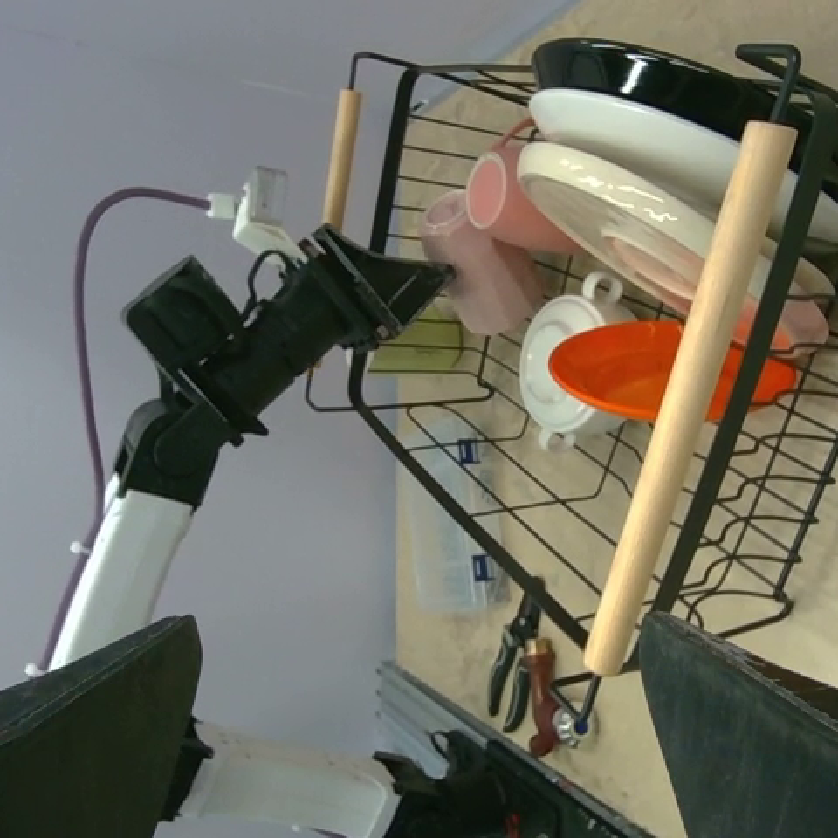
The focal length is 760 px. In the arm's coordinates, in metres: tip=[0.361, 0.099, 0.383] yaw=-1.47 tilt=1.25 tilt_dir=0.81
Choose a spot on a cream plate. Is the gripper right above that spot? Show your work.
Cream plate: at (655, 144)
Spot straight below the gripper: right of the image
Gap right in the image: about -0.124 m
Gap up in the image: about 0.185 m
Image right, in the arm's axes = (cos(yaw), sin(yaw)) = (cos(-1.47), sin(-1.47)) = (0.101, -0.995)
Image up, in the arm's axes = (-sin(yaw), cos(yaw)) = (0.995, 0.101)
Move = gap right * image right + gap up * image up = -0.124 * (0.101, -0.995) + 0.185 * (0.995, 0.101) = (0.172, 0.142) m
Goal = tip + move = (0.361, 0.099) + (0.172, 0.142) = (0.533, 0.241) m
Length of the move = sqrt(0.172^2 + 0.142^2) = 0.223 m
Lined up (within 0.02 m)? 0.223 >= 0.02, so no
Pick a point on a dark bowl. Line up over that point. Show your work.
Dark bowl: at (625, 70)
Spot straight below the gripper: right of the image
Gap right in the image: about -0.126 m
Gap up in the image: about 0.219 m
Image right, in the arm's axes = (cos(yaw), sin(yaw)) = (cos(-1.47), sin(-1.47)) = (0.101, -0.995)
Image up, in the arm's axes = (-sin(yaw), cos(yaw)) = (0.995, 0.101)
Move = gap right * image right + gap up * image up = -0.126 * (0.101, -0.995) + 0.219 * (0.995, 0.101) = (0.205, 0.147) m
Goal = tip + move = (0.361, 0.099) + (0.205, 0.147) = (0.566, 0.246) m
Length of the move = sqrt(0.205^2 + 0.147^2) = 0.252 m
Lined up to begin with (within 0.02 m)? 0.252 >= 0.02, so no
